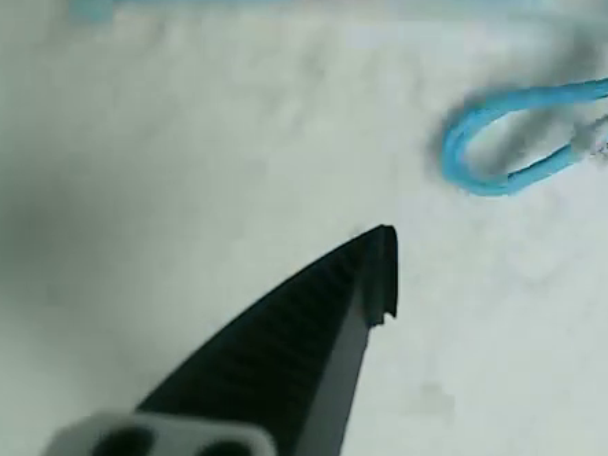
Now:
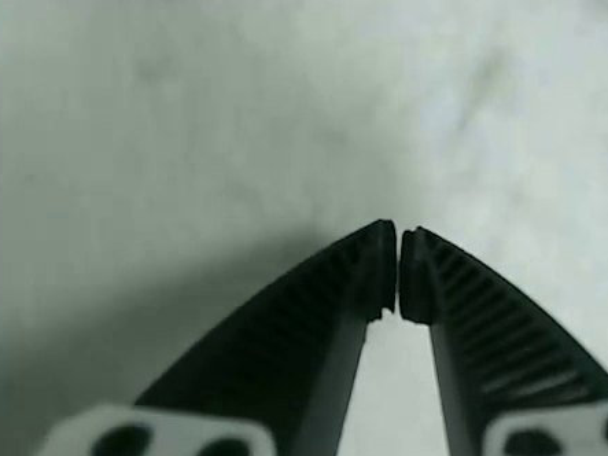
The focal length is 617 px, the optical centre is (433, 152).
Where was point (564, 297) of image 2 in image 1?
[397, 342]
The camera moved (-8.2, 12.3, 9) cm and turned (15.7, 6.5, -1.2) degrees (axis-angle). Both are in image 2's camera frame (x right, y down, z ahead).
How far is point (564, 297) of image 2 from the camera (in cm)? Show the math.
In image 1: (397, 342)
Lens distortion: small
Without the rotation = (397, 342) rotated by (-15.7, -6.5, 1.2) degrees = (309, 553)
Shift in y = 553 - 297 = 256 px
Pixels from centre = 553 - 152 = 401 px
Depth = (focal length × move down - pixels from centre × move ahead) / shift = (617 × 12.3 - 401 × 9) / 256 = (7589.1 - 3609) / 256 = 3980.1 / 256 = 15.5 cm
